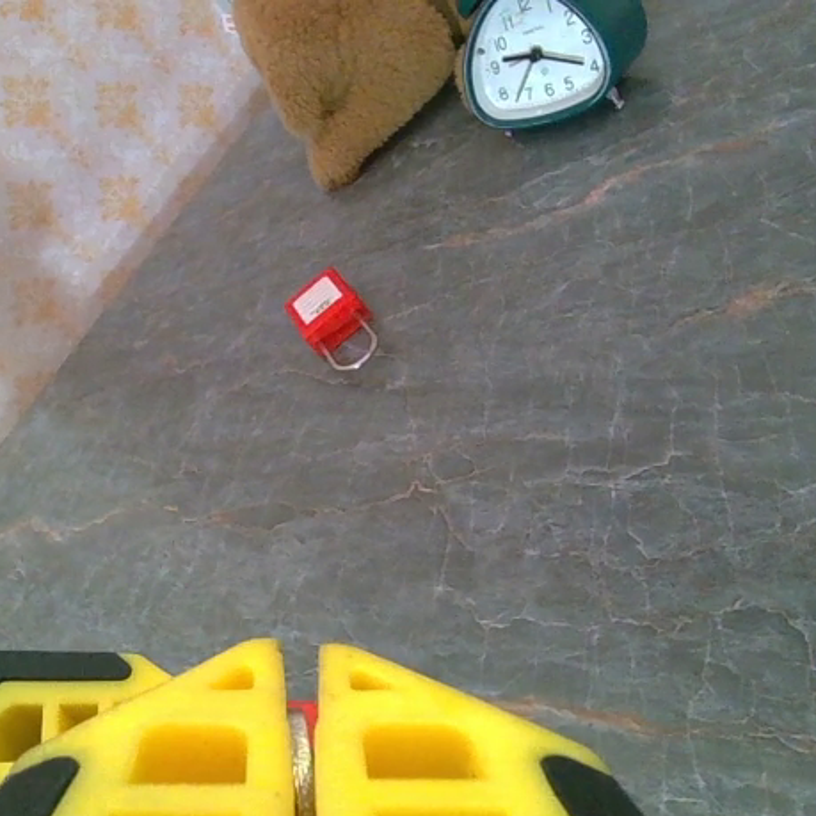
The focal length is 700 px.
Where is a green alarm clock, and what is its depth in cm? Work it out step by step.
Pixel: (541, 61)
Edge pixels: (457, 66), (628, 66)
Size in pixels = 628 − 457 = 171 px
Physical size ≈ 9.0 cm
Distance from the camera = focal length × physical size / size in pixels = 700 × 9.0 / 171 = 36.8 cm
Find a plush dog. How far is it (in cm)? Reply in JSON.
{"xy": [347, 70], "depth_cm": 46.1}
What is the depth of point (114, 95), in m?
0.708
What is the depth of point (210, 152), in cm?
74.6
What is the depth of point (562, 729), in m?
0.221
